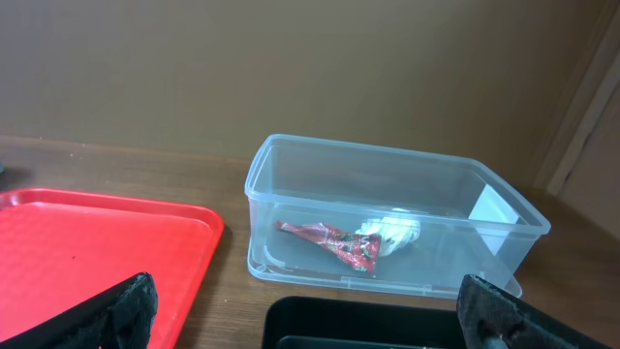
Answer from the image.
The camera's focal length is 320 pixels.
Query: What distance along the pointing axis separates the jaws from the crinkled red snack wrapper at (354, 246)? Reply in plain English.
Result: Depth-wise, along the approach, the crinkled red snack wrapper at (354, 246) lies in front of the fingers by 21.0cm.
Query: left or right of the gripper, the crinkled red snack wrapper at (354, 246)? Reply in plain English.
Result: For alignment with the crinkled red snack wrapper at (354, 246), the direction of travel is right.
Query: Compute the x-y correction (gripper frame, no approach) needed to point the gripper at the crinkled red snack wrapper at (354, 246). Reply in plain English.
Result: The alignment correction needed for the crinkled red snack wrapper at (354, 246) in the gripper's frame is 5.1cm to the right and 14.6cm down.
